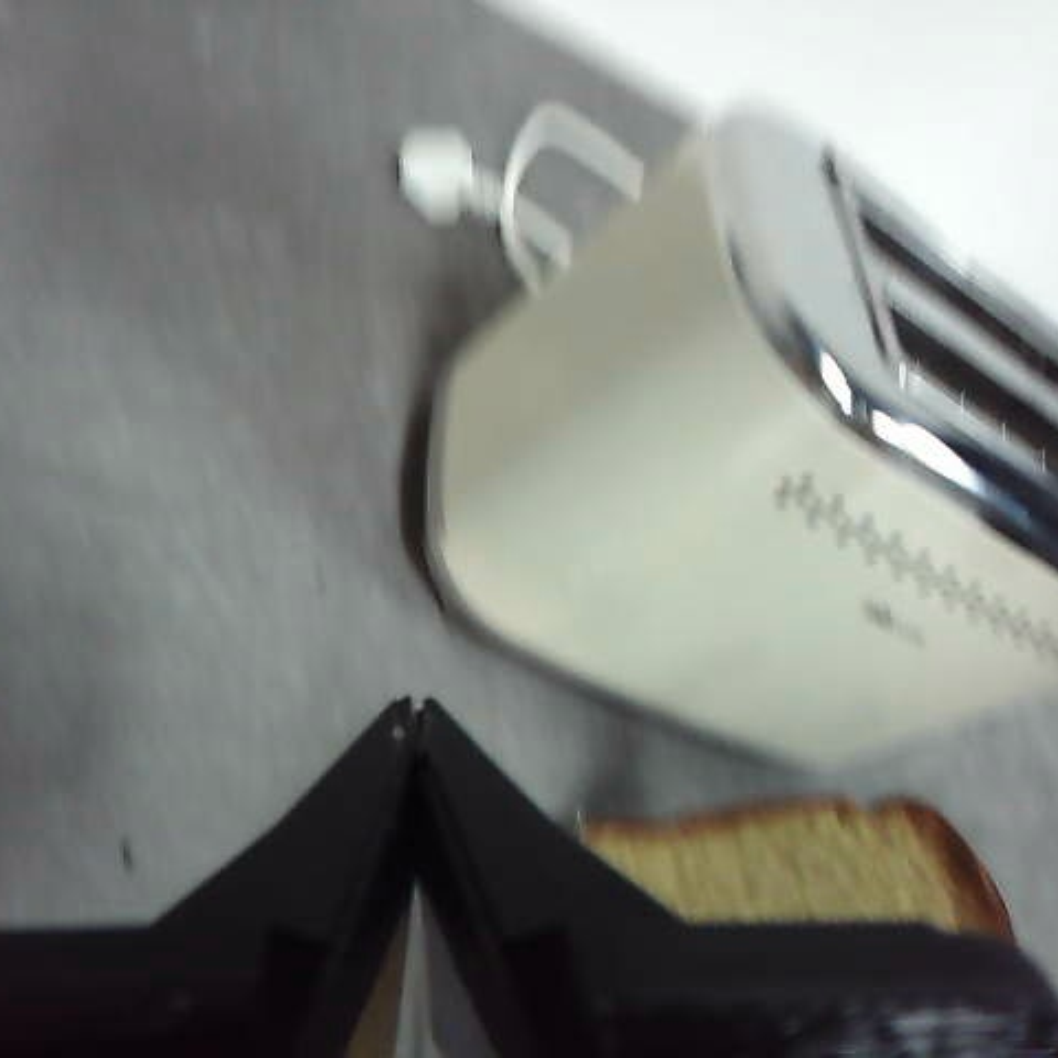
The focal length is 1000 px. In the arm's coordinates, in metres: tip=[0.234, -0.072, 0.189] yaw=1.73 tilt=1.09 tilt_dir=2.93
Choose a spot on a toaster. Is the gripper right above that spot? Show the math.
Toaster: pixel (765, 474)
Where the gripper would land: (2, 1006)
Error right in the picture ≈ 0.142 m
Error up in the picture ≈ 0.130 m
Picture right, in the arm's axes = (cos(yaw), sin(yaw)) = (cos(1.73), sin(1.73)) = (-0.159, 0.987)
Picture up, in the arm's axes = (-sin(yaw), cos(yaw)) = (-0.987, -0.159)
Move = error right × picture right + error up × picture up = 0.142 × (-0.159, 0.987) + 0.130 × (-0.987, -0.159) = (-0.151, 0.119) m
New position = tip + move = (0.234, -0.072) + (-0.151, 0.119) = (0.083, 0.047) m
Length of the move = √((-0.151)² + 0.119²) = 0.192 m
Lined up (within 0.02 m)? 0.192 ≥ 0.02, so no
